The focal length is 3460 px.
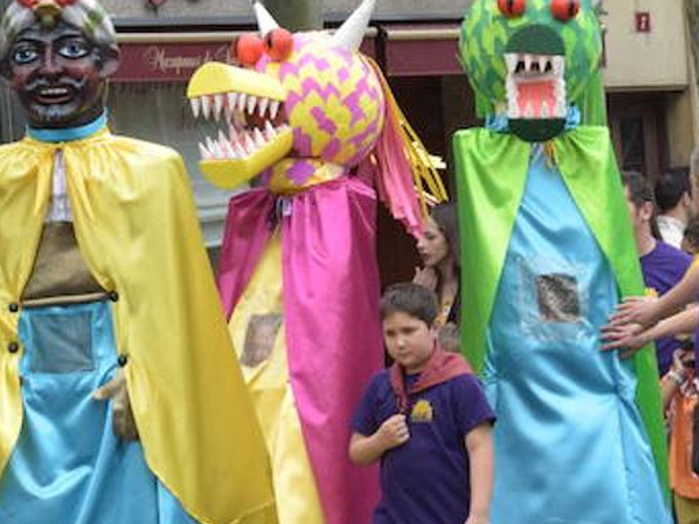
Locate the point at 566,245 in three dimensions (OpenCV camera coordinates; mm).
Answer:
(752, -57, 11965)

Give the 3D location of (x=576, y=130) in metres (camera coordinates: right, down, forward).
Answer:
(0.80, -0.47, 12.26)

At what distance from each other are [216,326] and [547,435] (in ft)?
7.10

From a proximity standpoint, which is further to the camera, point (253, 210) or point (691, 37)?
point (691, 37)

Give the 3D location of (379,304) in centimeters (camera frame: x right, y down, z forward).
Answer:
(10, 14, 1123)

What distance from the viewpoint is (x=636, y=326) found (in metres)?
11.9

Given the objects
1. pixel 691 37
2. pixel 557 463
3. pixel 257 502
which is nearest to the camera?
pixel 257 502

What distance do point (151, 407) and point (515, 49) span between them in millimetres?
2891

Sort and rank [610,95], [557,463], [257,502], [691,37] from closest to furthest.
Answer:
[257,502] → [557,463] → [691,37] → [610,95]

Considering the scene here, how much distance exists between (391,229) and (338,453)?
12.4 feet

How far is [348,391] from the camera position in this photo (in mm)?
11327

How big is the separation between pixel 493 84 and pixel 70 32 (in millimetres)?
2439

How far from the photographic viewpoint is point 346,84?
38.4ft

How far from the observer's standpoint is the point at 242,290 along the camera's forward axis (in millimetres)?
11546

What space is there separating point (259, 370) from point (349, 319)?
0.34 metres

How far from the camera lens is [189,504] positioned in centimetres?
980

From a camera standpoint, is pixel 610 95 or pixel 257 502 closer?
pixel 257 502

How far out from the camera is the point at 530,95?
478 inches

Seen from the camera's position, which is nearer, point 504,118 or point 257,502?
point 257,502

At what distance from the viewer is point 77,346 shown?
9905 millimetres

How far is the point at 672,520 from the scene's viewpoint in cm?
1210

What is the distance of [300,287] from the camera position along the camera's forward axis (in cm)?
1139

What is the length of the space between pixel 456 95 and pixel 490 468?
16.2 m
